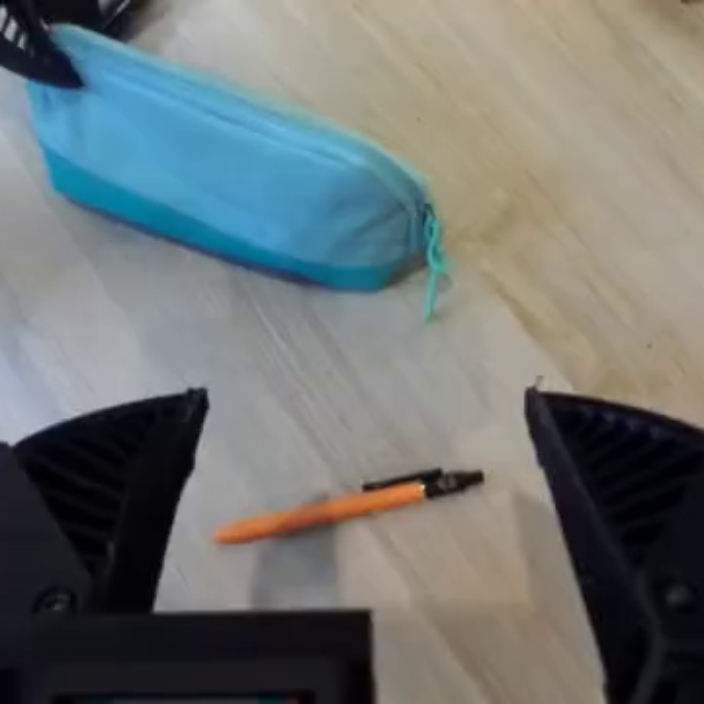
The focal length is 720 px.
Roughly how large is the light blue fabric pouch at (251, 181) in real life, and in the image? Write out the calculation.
Physical span ~ 24.8 cm
Opposite edges: (30, 96), (440, 255)
Span in pixels = sqrt((440 - 30)**2 + (255 - 96)**2) = 440 px
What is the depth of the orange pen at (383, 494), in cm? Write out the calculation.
Physical span ~ 14.6 cm
Opposite edges: (213, 536), (481, 471)
Span in pixels = sqrt((481 - 213)**2 + (536 - 471)**2) = 276 px
Distance from the camera = focal length * physical span / span in pixels = 720 * 14.6 / 276 = 38.1 cm
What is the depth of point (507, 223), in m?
0.428
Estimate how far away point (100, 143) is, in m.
0.392
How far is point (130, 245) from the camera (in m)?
0.431
